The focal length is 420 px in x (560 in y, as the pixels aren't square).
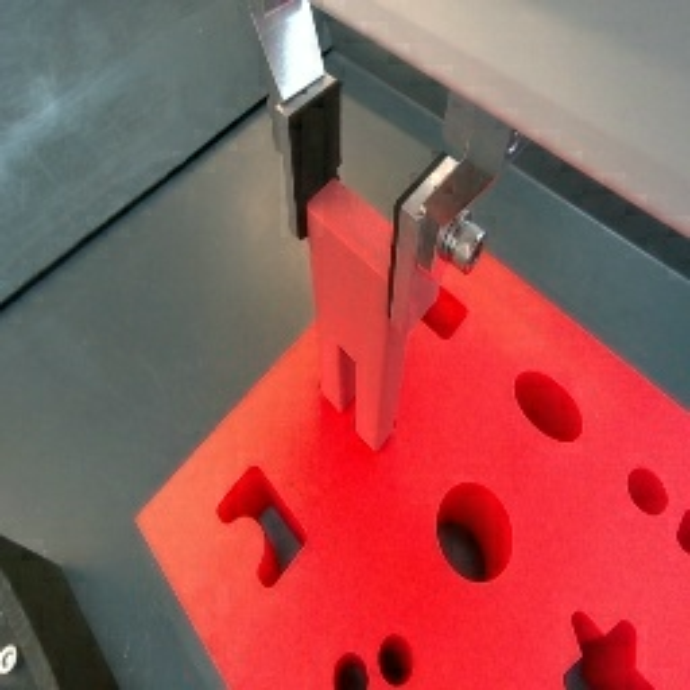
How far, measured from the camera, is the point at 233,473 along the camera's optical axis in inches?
8.39

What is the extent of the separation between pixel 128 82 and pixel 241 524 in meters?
0.319

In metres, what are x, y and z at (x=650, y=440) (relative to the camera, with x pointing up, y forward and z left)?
(-0.037, 0.213, -0.161)

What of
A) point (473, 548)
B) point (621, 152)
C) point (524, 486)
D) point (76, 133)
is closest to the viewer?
point (621, 152)

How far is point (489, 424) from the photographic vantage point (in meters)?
0.220

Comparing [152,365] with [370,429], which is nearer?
[370,429]

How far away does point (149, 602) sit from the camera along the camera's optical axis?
234 mm

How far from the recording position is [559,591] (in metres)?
0.185

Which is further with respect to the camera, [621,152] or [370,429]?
[370,429]

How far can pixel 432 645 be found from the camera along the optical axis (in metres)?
0.178

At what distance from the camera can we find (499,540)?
0.208 meters

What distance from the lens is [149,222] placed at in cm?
35.9

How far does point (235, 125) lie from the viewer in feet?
1.357

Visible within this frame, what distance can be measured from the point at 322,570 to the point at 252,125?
1.098 feet

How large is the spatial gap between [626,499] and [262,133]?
362 millimetres

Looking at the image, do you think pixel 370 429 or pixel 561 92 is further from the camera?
pixel 370 429

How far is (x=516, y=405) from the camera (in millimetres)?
224

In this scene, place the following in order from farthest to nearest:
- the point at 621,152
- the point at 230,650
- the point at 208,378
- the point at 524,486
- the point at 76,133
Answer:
the point at 76,133 → the point at 208,378 → the point at 524,486 → the point at 230,650 → the point at 621,152

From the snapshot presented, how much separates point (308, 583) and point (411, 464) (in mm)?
65

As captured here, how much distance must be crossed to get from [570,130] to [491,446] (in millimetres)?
166

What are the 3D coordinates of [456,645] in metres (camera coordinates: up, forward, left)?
(-0.096, 0.178, -0.051)

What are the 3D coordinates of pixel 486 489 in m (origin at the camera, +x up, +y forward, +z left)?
(-0.053, 0.206, -0.073)

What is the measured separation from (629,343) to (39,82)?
476 mm
